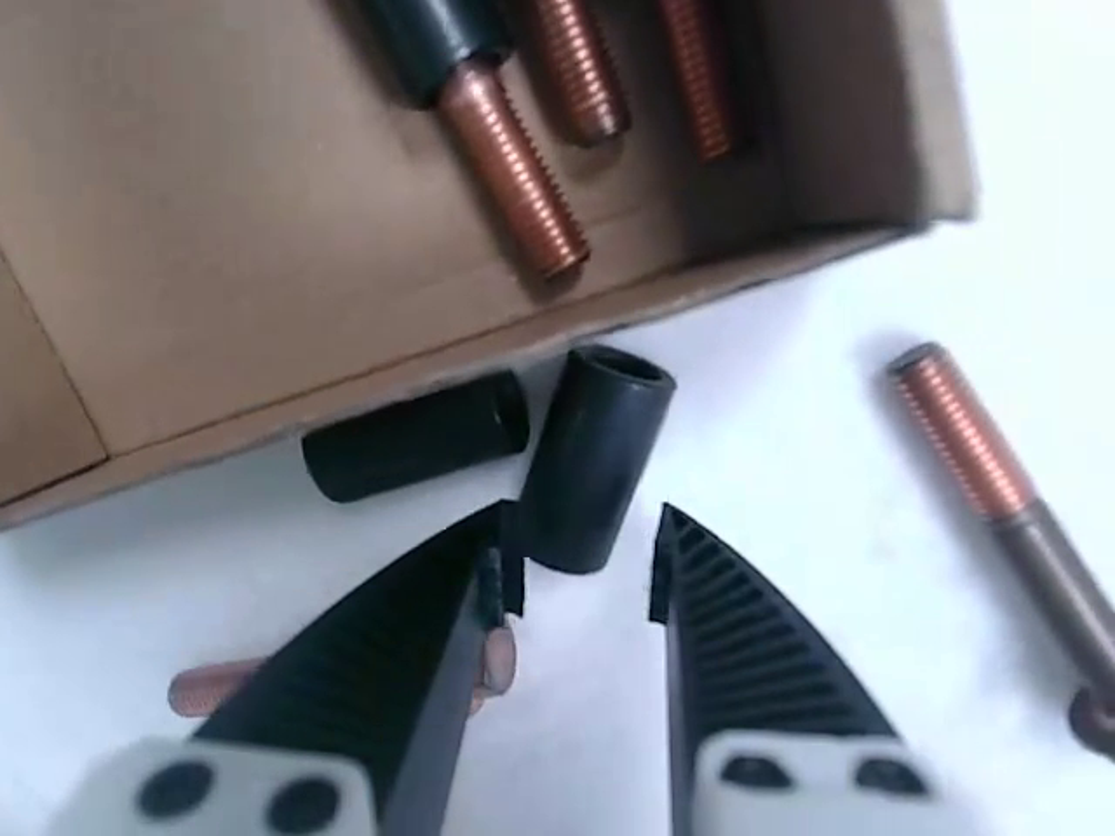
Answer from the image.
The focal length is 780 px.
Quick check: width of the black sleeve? 0.7 inches
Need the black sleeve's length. 1.5 inches
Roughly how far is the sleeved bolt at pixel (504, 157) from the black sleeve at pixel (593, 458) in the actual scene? 1.9 inches
